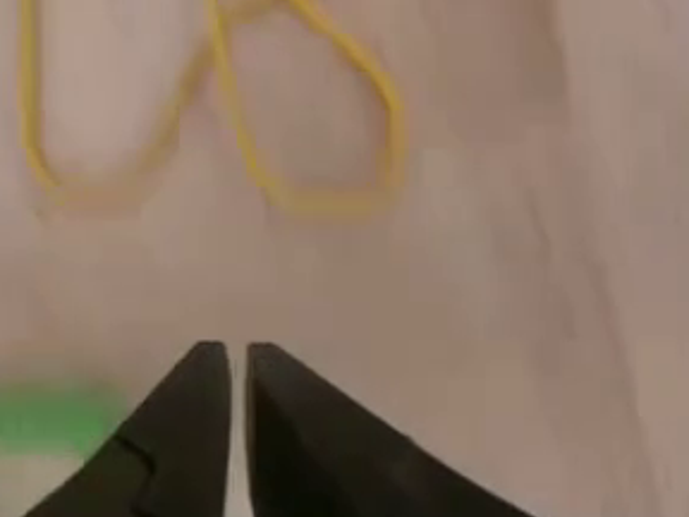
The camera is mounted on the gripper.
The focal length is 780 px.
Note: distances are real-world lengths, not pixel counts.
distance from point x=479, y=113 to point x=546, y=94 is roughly 11 millimetres
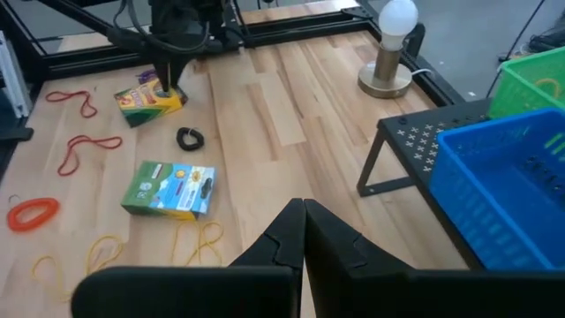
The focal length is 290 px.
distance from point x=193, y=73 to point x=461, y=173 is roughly 535 millimetres
